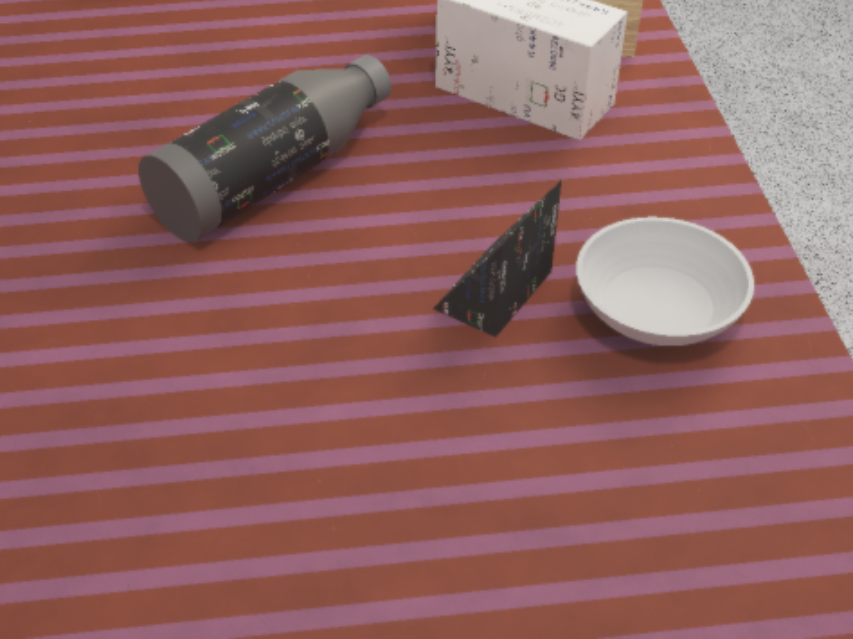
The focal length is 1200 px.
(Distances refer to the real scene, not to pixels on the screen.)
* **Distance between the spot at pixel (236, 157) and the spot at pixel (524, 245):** 6.7 in
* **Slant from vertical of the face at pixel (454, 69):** 0°
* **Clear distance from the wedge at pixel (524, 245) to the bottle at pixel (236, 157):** 4.4 in
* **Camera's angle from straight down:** 45°
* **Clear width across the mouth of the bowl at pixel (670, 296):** 3.3 in
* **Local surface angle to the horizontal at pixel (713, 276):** 49°
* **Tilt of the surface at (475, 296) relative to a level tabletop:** 90°
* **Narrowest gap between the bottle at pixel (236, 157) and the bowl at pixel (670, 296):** 6.5 in
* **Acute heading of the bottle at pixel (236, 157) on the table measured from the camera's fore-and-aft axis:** 42°
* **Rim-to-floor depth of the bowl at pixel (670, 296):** 0.8 in
